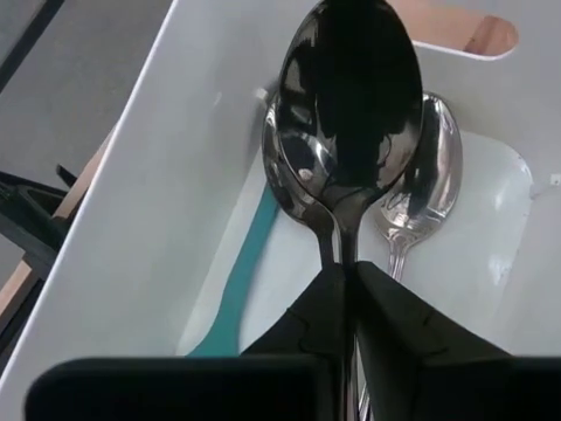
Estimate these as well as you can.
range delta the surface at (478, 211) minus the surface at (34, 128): -119.8 cm
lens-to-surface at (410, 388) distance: 5.9 cm
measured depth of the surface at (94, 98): 130.1 cm
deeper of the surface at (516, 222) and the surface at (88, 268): the surface at (516, 222)
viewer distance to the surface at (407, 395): 6.0 cm
